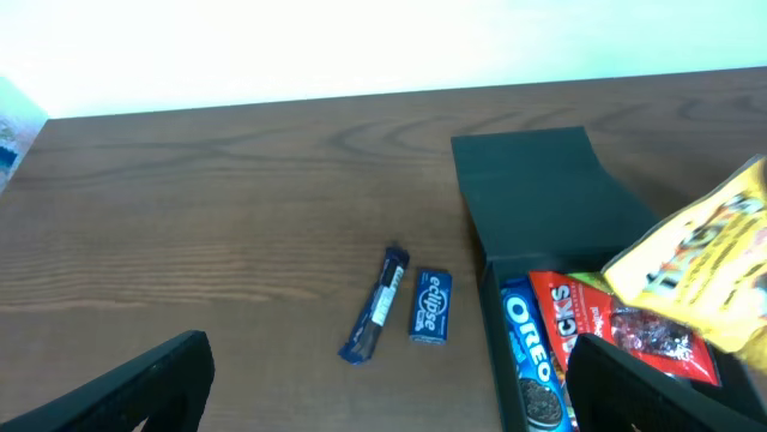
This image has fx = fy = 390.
Quick check: is the blue Eclipse gum box @ (435, 280) too wide for fingers that open to 9.2 cm?
No.

Is it left or right that the blue Oreo packet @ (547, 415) needs to move in order to be horizontally centred in the image?
Left.

The direction from the blue Eclipse gum box @ (435, 280) to the blue Oreo packet in the image: down or up?
Down.

